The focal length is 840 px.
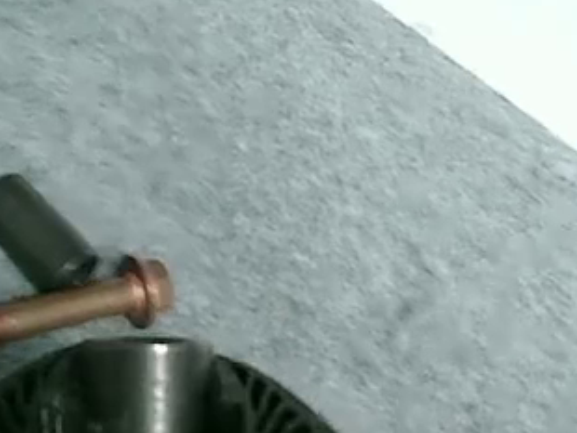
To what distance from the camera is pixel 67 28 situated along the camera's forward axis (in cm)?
30.9

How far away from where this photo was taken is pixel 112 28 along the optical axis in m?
0.323

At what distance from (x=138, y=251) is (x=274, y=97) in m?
0.120

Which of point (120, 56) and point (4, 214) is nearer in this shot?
point (4, 214)

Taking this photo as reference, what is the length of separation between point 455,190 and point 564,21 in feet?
0.396

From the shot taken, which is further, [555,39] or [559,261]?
[555,39]

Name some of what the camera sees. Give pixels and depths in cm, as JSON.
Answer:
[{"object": "fuzzy grey mat", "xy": [319, 140], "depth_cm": 33.4}, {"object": "short sleeve", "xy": [30, 229], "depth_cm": 21.4}]

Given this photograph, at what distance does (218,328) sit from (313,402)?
0.033 meters

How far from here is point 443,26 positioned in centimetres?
44.5

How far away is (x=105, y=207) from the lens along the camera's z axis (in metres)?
0.251

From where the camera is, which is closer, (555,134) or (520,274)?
(520,274)

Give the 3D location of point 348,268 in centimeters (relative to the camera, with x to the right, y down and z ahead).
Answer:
(2.0, 1.7, 28.5)

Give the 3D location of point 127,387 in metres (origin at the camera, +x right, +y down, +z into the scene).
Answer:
(-0.022, 0.024, 0.114)

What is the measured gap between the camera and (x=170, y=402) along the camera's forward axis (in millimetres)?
116

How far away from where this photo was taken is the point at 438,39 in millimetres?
449

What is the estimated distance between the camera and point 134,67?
31.1 centimetres

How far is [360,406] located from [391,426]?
0.011m

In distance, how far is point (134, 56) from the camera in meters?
0.318
